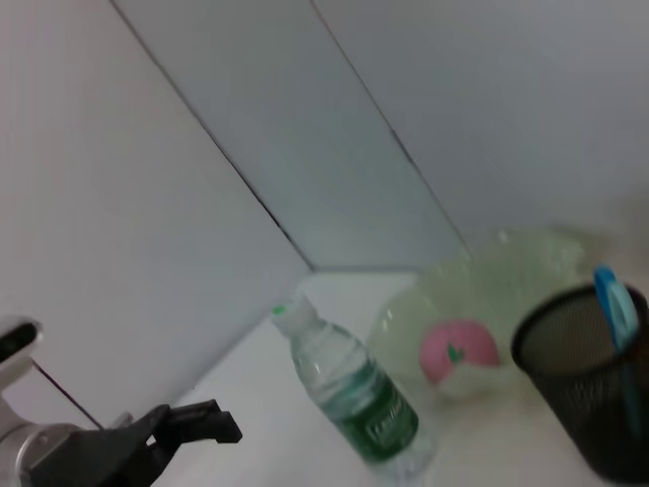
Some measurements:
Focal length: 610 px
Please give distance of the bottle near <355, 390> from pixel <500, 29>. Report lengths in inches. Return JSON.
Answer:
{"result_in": 12}
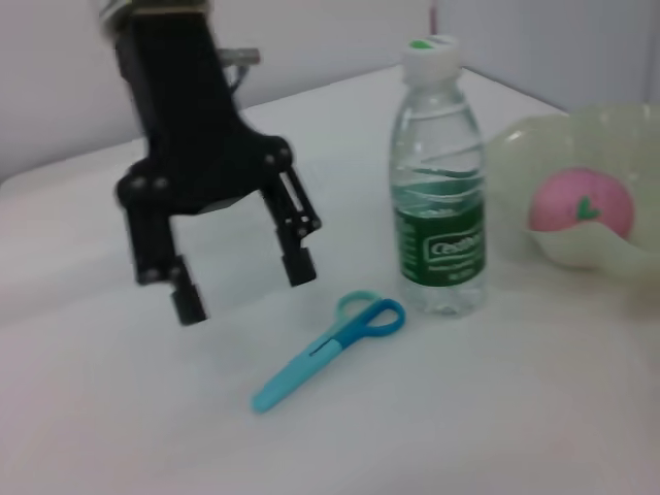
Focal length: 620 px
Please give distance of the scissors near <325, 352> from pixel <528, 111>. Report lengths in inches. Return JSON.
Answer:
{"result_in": 17}
